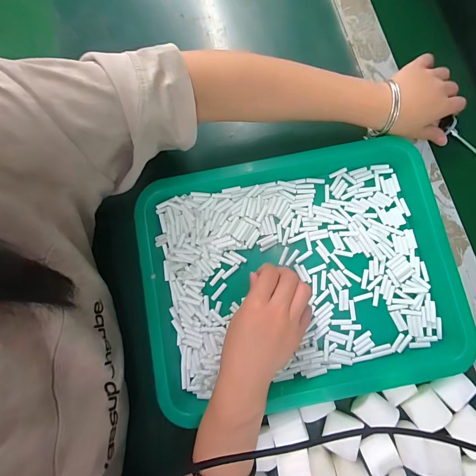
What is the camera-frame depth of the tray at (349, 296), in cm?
31.3
